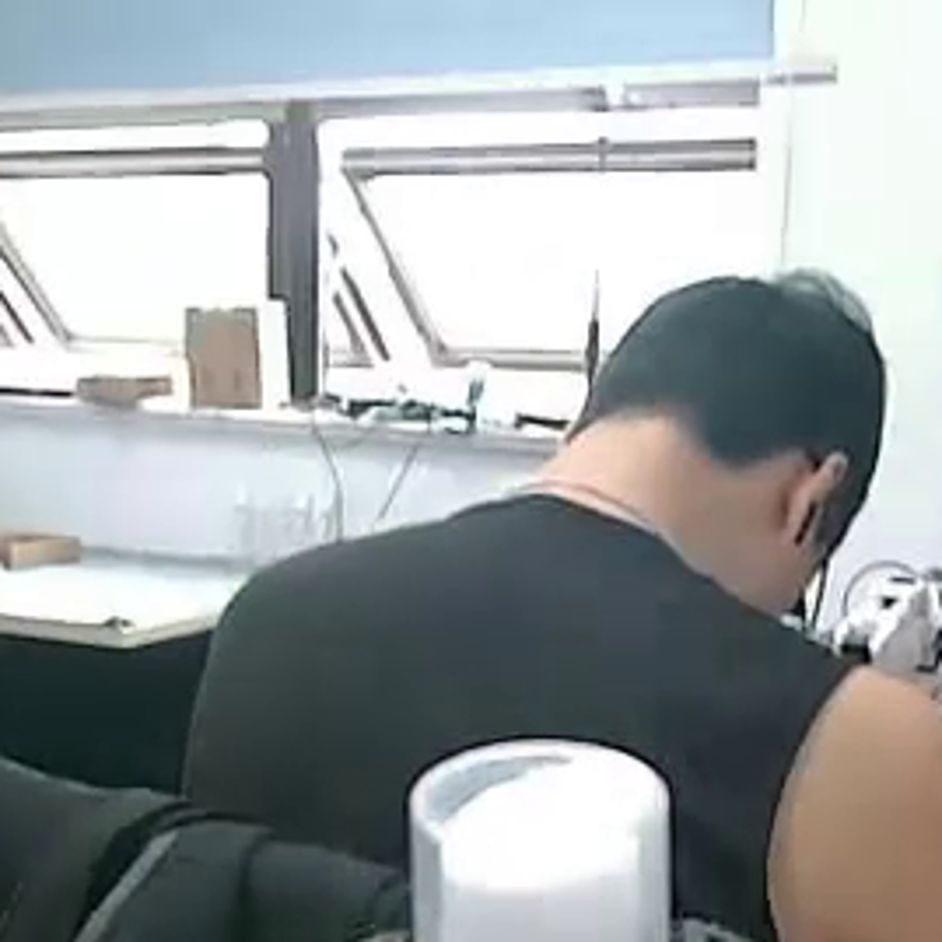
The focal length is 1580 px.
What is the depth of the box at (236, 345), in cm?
217.7
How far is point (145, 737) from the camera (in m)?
2.00
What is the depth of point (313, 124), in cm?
212.4
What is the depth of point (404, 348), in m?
2.15
